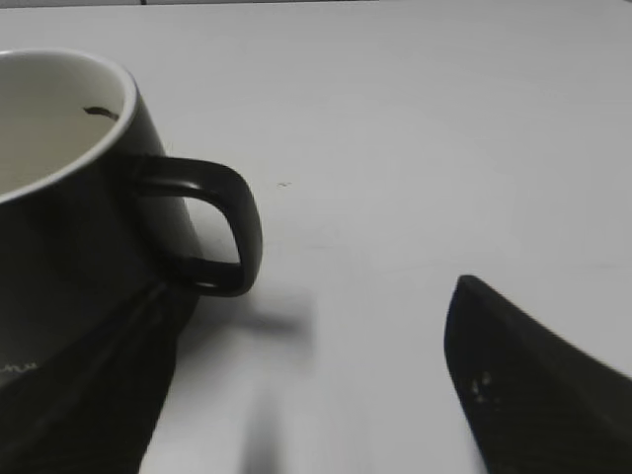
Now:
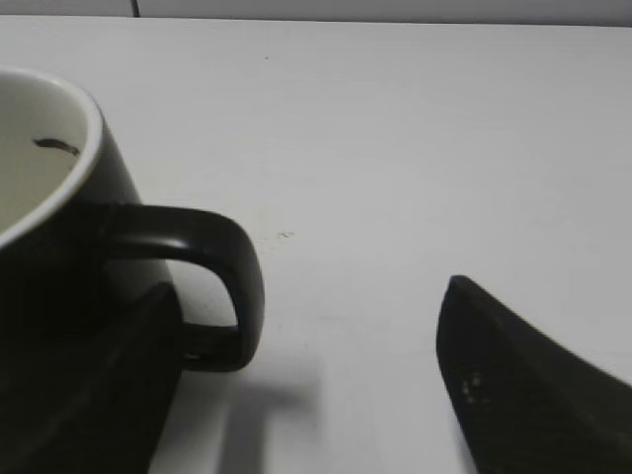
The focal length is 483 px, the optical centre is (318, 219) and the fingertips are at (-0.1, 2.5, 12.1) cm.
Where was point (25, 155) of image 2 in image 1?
[76, 121]
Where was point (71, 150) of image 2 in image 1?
[113, 116]
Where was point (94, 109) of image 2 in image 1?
[130, 81]
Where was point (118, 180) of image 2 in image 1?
[148, 137]
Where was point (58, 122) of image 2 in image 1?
[102, 94]
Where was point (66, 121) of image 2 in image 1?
[109, 93]
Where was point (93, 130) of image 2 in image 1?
[129, 99]
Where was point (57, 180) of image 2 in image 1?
[98, 137]
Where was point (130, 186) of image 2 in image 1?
[158, 142]
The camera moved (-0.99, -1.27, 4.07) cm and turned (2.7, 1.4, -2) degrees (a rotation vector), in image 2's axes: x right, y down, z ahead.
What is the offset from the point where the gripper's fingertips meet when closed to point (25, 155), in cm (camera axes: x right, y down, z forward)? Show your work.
In image 1: (76, 121)
Lens distortion: small
Without the rotation = (76, 121) rotated by (-2.7, -1.4, 2) degrees = (66, 135)
Shift in x = 66 - 25 = 41 px
Pixels from centre = 66 - 318 = -252 px
Depth = (focal length * move right - pixels from centre * move ahead) / shift = (483 * (-0.99) - (-252) * 4.07) / 41 = (-478.17 - (-1025.64)) / 41 = 547.47 / 41 = 13.4 cm
Right of the camera = (x - centre x) * depth / focal length = (25 - 318) * 13.4 / 483 = -8.1 cm
Down from the camera = (y - centre y) * depth / focal length = (155 - 219) * 13.4 / 483 = -1.8 cm
From the fingertips = (right, down, depth) - fingertips = (-8.1, -1.8, 13.4) - (-0.1, 2.5, 12.1) = (-8.0, -4.3, 1.3) cm
Between the fingers? no
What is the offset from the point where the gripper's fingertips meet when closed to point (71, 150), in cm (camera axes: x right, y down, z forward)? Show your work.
In image 1: (113, 116)
Lens distortion: small
Without the rotation = (113, 116) rotated by (-2.7, -1.4, 2) degrees = (104, 131)
Shift in x = 104 - 71 = 33 px
Pixels from centre = 104 - 318 = -214 px
Depth = (focal length * move right - pixels from centre * move ahead) / shift = (483 * (-0.99) - (-214) * 4.07) / 33 = (-478.17 - (-870.98)) / 33 = 392.81 / 33 = 11.9 cm
Right of the camera = (x - centre x) * depth / focal length = (71 - 318) * 11.9 / 483 = -6.1 cm
Down from the camera = (y - centre y) * depth / focal length = (150 - 219) * 11.9 / 483 = -1.7 cm
From the fingertips = (right, down, depth) - fingertips = (-6.1, -1.7, 11.9) - (-0.1, 2.5, 12.1) = (-6.0, -4.2, -0.2) cm
Between the fingers? no
